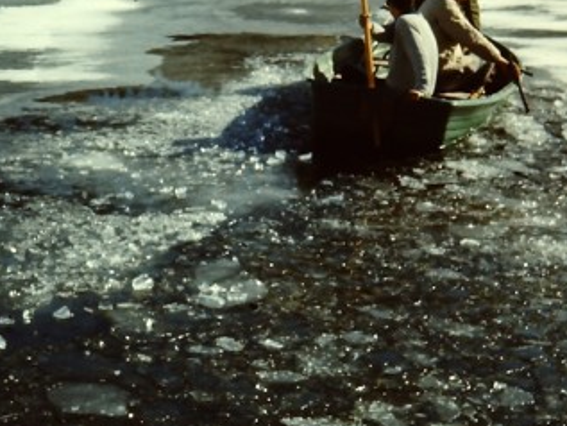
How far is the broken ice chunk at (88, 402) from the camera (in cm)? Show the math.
Edges: (48, 396), (128, 402)
True size ≈ 37.6 cm
Size in the image = √((128 - 48)² + (402 - 396)²) = 80 px
Focal length ≈ 1450 px
Depth = focal length · true size / size in the image = 1450 · 37.6 / 80 = 681.5 cm
